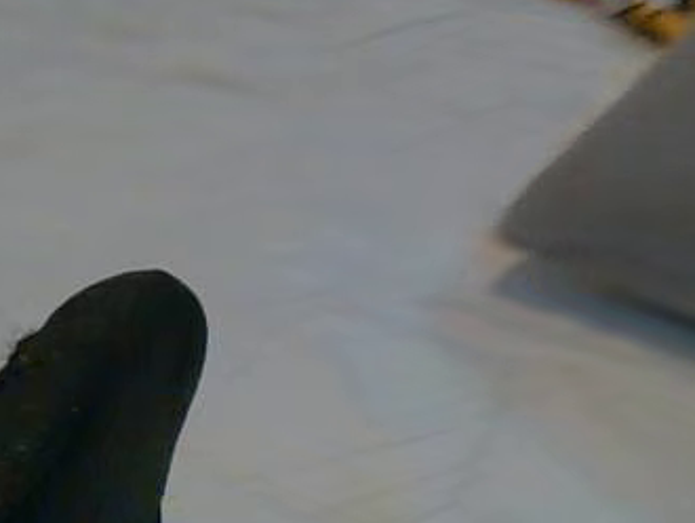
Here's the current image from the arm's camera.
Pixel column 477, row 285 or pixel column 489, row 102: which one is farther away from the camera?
Pixel column 489, row 102

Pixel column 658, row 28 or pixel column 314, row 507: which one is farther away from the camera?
Pixel column 658, row 28

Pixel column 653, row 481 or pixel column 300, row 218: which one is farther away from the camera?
Pixel column 300, row 218

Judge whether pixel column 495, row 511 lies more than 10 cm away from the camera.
Yep

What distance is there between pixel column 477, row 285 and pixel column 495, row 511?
12.7 cm

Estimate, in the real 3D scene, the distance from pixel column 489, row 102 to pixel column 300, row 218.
17.0 cm

